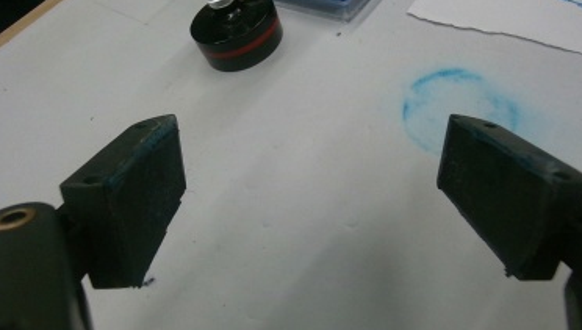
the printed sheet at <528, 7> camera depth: 6.5in
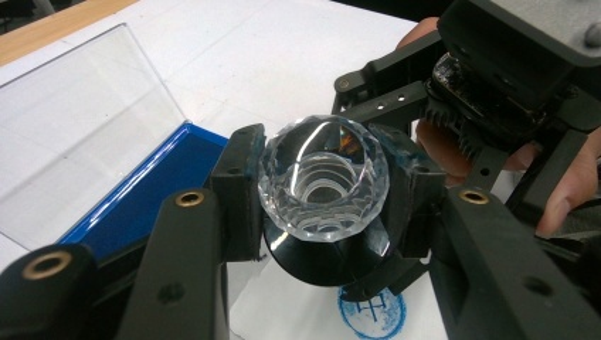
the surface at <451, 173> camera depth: 6.4in
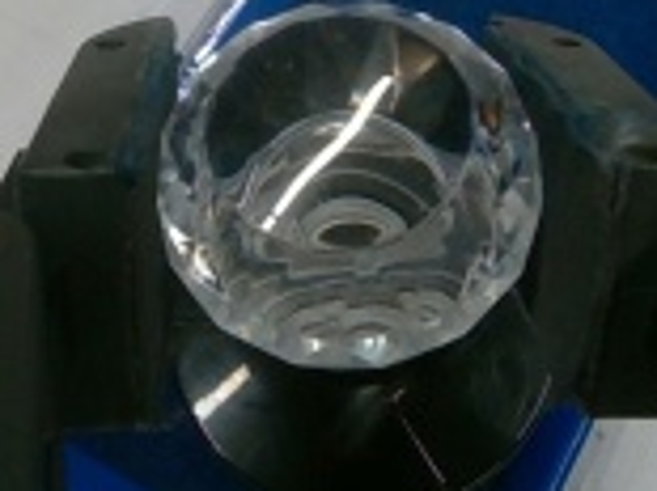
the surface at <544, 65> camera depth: 3.9in
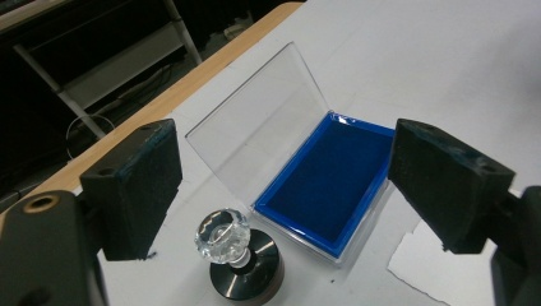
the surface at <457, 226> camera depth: 2.9in
